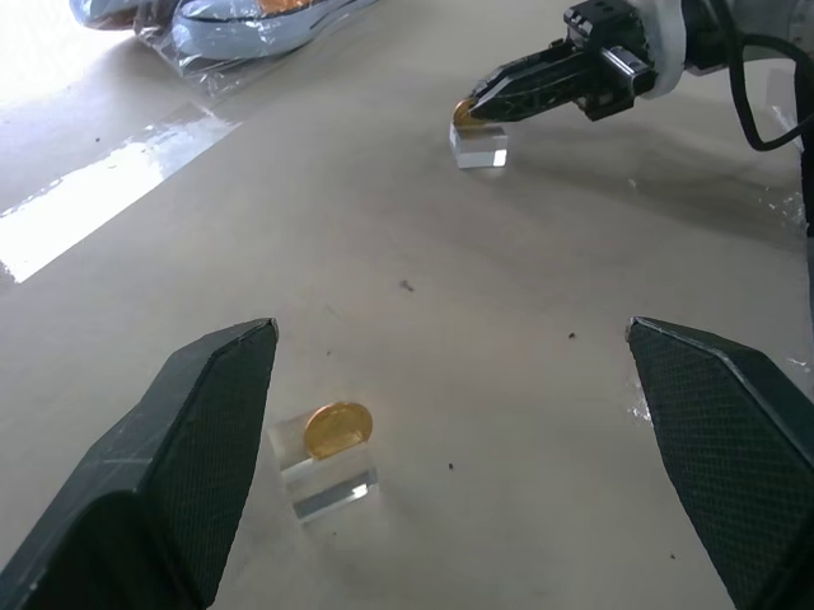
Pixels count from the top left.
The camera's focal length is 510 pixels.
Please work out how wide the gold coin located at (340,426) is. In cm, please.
2cm.
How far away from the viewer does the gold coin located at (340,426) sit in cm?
17cm.
